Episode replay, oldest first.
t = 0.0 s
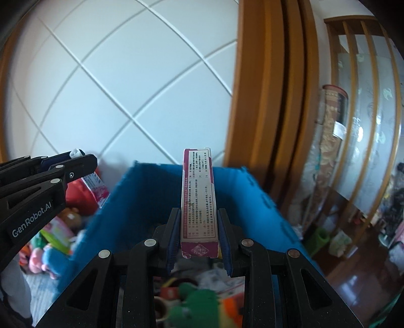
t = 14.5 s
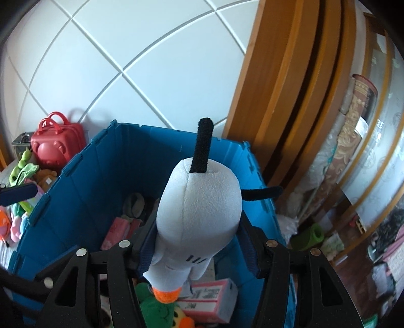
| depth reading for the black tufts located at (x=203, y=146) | 91mm. |
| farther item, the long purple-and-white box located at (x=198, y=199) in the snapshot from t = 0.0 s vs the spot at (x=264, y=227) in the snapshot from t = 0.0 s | The spot at (x=264, y=227) in the snapshot from t = 0.0 s. |
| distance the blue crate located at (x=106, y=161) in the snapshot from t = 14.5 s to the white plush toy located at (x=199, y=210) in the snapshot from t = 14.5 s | 362mm. |
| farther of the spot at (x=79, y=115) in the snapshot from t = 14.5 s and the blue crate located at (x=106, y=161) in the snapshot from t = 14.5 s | The spot at (x=79, y=115) in the snapshot from t = 14.5 s. |
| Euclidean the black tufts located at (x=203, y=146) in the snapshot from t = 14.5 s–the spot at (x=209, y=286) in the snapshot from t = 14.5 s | 266mm. |
